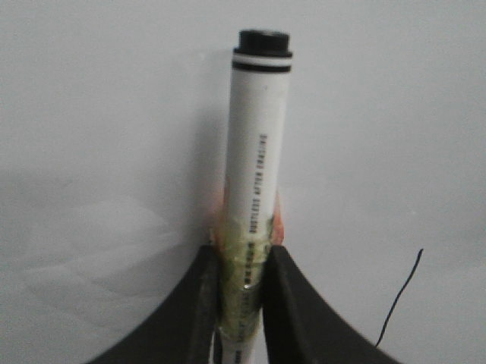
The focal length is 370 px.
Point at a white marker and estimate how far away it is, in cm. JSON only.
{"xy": [262, 58], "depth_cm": 8.8}
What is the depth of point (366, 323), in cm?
18.1
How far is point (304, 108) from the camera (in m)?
0.130
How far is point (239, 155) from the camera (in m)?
0.092
